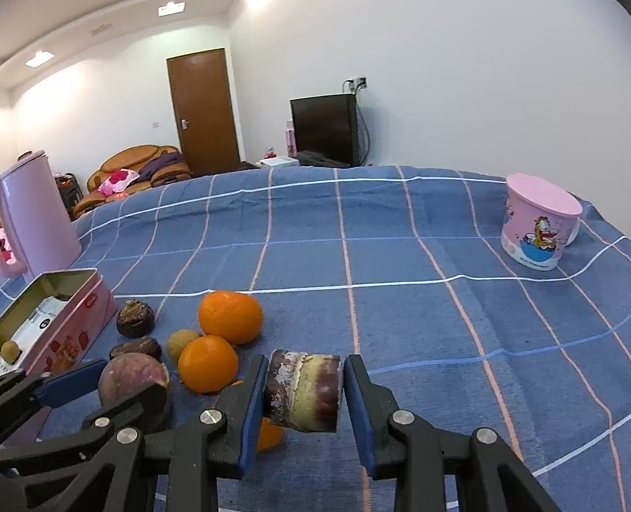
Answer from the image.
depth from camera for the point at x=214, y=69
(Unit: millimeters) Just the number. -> 3407
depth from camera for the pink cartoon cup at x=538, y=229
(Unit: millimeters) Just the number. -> 234
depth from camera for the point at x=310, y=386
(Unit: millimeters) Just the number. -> 93
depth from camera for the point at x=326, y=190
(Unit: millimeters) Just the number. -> 360
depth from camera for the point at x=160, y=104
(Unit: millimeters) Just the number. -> 3232
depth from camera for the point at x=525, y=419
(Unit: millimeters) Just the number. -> 115
